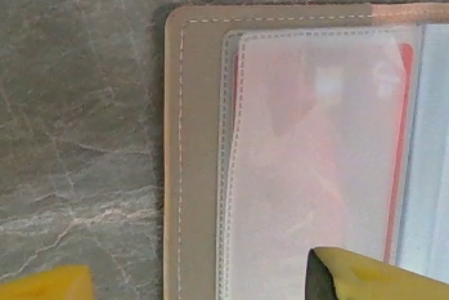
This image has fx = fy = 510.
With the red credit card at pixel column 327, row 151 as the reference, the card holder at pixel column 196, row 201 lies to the left in the picture.
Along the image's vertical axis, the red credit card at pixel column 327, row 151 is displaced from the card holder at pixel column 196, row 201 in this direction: up.
